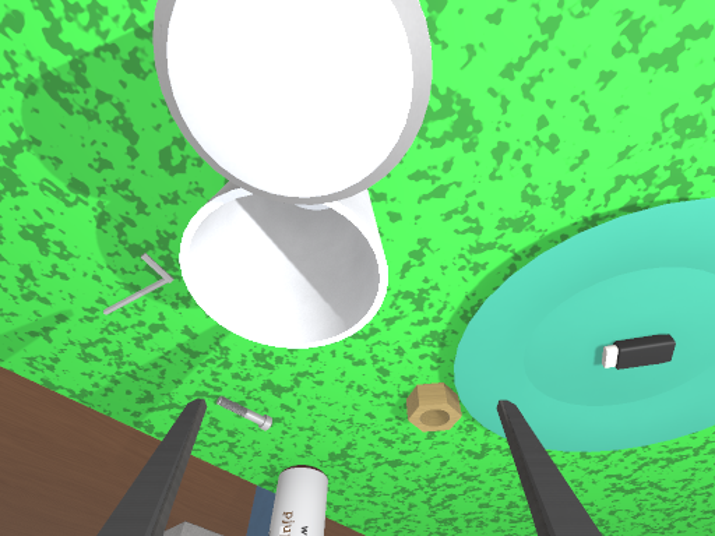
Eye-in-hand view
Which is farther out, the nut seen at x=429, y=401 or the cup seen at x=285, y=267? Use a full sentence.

In terms of distance to the camera, between the nut seen at x=429, y=401 and the cup seen at x=285, y=267 the larger belongs to the nut.

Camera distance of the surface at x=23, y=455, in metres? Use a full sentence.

Seen from the camera, the surface at x=23, y=455 lies at a depth of 1.861 m.

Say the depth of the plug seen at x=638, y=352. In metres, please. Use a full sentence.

The camera is separated from the plug seen at x=638, y=352 by 0.291 m.

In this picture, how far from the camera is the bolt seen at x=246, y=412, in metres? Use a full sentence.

From the lens, the bolt seen at x=246, y=412 is about 0.359 m away.

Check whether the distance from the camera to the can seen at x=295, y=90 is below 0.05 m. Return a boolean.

false

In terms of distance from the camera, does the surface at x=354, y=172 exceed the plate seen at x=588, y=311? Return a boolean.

false

